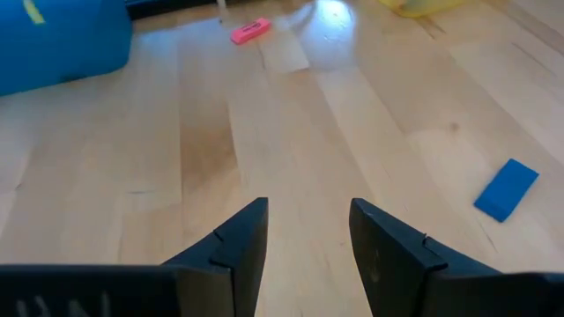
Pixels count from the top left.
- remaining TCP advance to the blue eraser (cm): 7.5
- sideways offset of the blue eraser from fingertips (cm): 13.5 to the right
